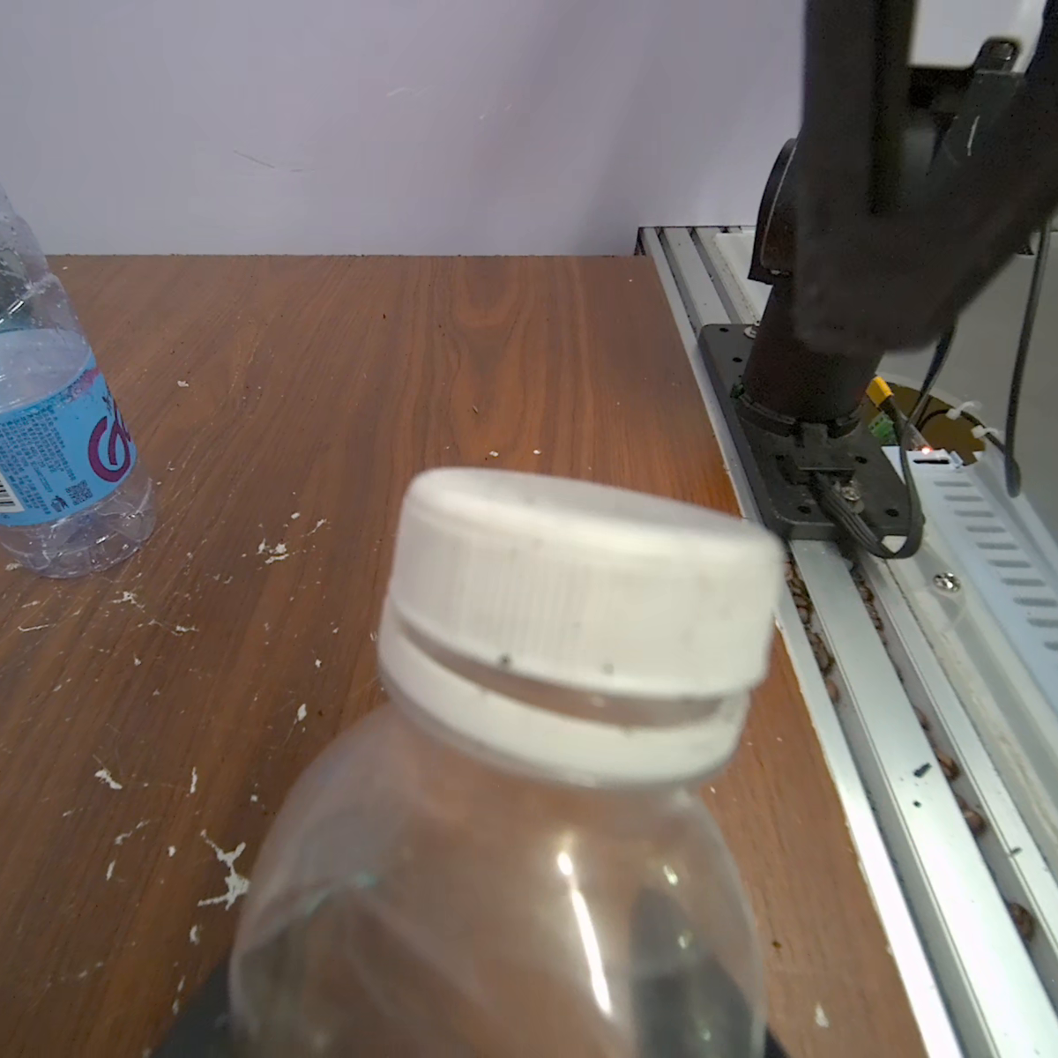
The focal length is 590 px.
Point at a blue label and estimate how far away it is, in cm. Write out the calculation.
Pixel: (36, 460)
Endpoints: (14, 410), (54, 520)
Size in the image = √((54 − 14)² + (520 − 410)²) = 117 px
Real size ≈ 4.5 cm
Depth = focal length × real size / size in the image = 590 × 4.5 / 117 = 22.7 cm
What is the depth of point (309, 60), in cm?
48.1
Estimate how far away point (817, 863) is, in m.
0.192
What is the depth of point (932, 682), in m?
0.236
